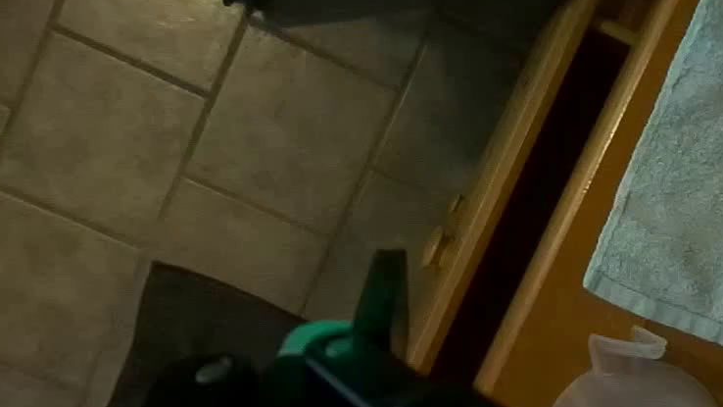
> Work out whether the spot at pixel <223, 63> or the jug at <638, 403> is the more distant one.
spot at pixel <223, 63>
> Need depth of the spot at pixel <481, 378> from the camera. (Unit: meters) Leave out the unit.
0.53
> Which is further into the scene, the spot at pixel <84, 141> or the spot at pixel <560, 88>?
spot at pixel <84, 141>
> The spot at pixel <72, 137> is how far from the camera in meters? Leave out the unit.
1.48
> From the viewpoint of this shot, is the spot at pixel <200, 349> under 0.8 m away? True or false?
false
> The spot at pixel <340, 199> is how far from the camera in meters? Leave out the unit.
1.46
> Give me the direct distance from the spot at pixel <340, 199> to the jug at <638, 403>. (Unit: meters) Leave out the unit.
1.04
